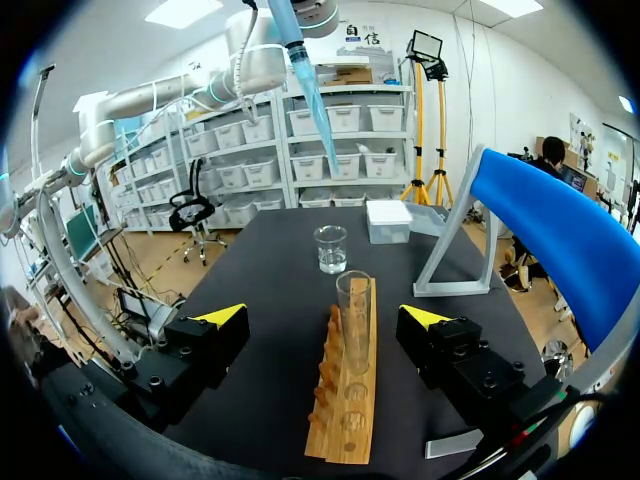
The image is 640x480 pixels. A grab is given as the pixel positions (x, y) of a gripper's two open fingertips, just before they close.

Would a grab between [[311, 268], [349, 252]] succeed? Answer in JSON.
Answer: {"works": false, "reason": "slips"}

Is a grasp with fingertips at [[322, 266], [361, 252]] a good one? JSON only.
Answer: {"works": false, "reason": "misses"}

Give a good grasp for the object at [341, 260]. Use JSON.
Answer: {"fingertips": [[311, 247], [351, 244]]}

